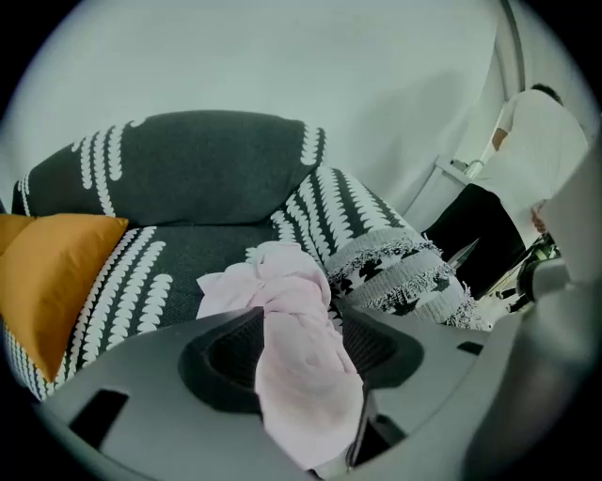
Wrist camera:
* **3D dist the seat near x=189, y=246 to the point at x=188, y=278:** 9.6 centimeters
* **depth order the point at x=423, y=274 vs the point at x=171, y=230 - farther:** The point at x=171, y=230
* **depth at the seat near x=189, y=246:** 29.5 centimeters
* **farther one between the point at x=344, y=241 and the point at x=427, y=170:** The point at x=427, y=170
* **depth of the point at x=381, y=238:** 20.4 centimeters
